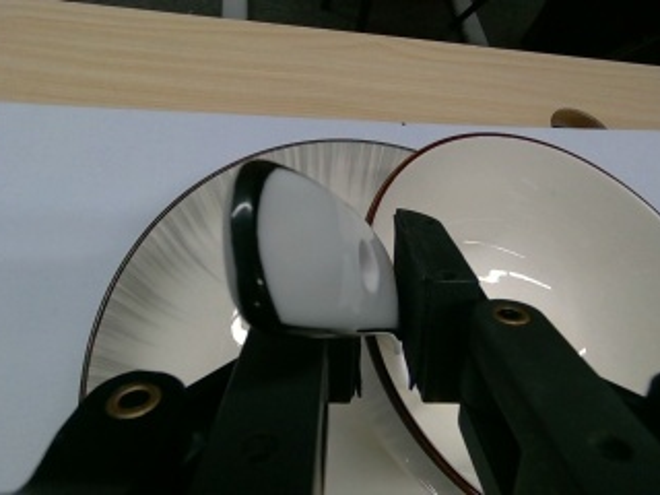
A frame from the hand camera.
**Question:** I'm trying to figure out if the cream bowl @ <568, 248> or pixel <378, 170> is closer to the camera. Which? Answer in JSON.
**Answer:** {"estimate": "cream bowl @ <568, 248>"}

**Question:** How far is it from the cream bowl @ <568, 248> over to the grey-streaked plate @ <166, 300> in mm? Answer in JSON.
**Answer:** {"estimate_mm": 143}

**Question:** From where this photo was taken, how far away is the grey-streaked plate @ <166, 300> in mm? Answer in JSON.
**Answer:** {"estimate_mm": 153}

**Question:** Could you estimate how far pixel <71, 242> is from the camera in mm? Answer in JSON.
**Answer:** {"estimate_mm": 175}

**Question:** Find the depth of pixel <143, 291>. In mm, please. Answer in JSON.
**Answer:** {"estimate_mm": 146}

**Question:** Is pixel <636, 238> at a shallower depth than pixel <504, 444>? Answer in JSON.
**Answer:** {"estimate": false}

